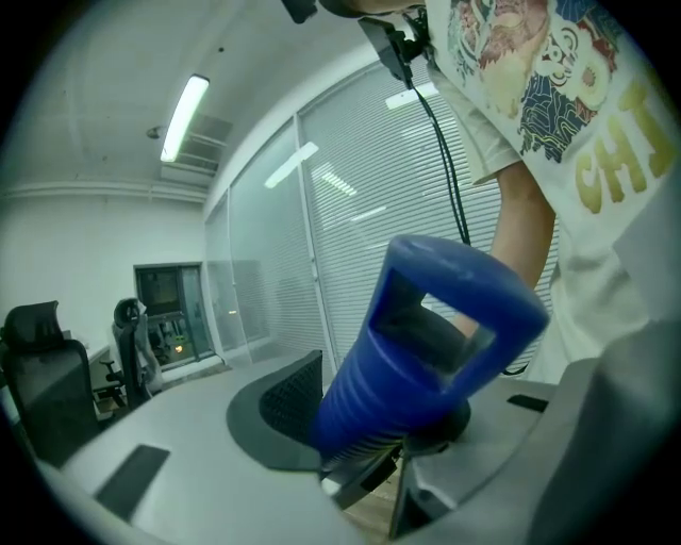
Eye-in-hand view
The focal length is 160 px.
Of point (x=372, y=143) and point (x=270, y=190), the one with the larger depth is point (x=270, y=190).
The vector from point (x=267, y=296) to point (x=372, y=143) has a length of 140cm.
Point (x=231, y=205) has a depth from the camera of 173cm.
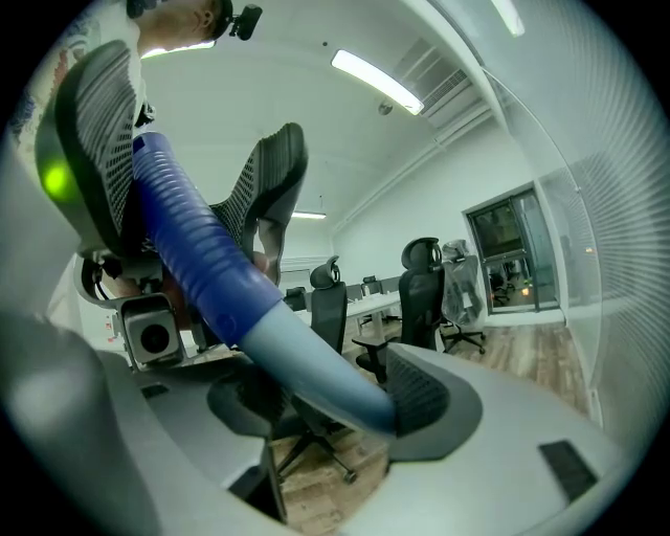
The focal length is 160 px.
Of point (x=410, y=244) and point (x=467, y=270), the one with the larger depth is point (x=467, y=270).
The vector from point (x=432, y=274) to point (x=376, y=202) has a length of 353cm.
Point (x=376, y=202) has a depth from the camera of 399cm.
